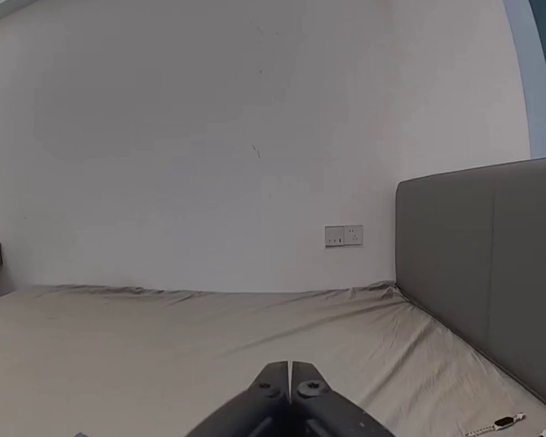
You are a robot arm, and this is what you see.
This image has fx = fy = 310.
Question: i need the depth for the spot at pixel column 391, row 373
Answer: Approximately 655 mm.

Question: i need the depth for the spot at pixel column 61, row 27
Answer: Approximately 1405 mm.

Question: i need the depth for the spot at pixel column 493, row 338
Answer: Approximately 608 mm.

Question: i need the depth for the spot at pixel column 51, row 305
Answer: Approximately 1167 mm.

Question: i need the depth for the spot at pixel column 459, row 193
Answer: Approximately 801 mm.

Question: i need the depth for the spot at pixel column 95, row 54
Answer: Approximately 1411 mm.

